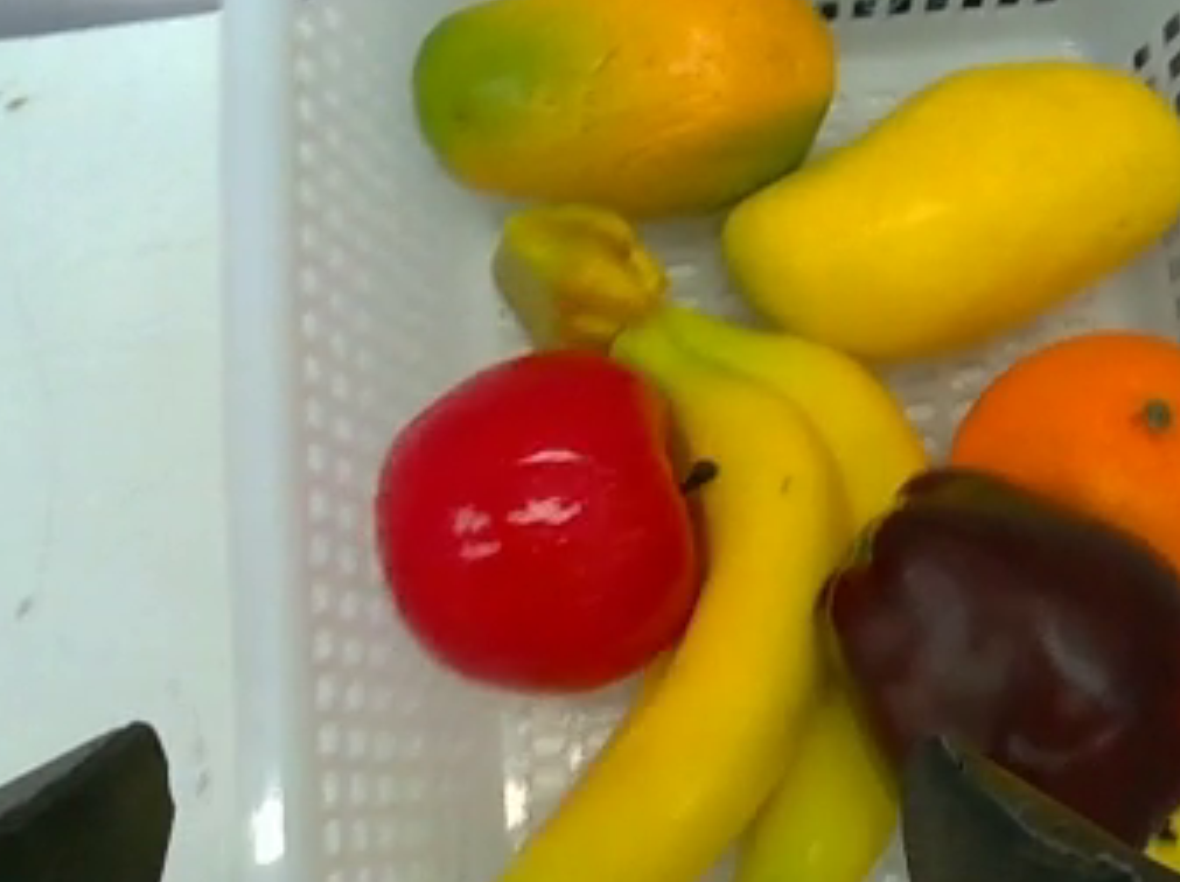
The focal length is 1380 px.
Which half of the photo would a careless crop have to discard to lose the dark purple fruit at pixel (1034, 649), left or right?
right
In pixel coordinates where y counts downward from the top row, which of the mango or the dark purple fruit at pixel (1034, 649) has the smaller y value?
the mango
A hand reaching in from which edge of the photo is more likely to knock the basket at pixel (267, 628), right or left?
left
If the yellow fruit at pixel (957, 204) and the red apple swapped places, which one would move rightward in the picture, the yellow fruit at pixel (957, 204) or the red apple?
the red apple
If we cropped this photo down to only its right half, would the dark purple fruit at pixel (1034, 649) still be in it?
yes
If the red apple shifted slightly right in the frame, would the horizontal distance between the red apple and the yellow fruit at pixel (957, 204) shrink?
yes
